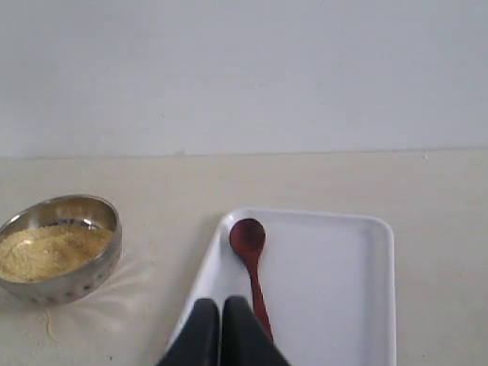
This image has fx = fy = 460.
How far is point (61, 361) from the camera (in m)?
0.45
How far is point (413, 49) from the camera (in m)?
0.56
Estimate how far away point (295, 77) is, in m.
0.60
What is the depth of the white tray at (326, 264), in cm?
46.9
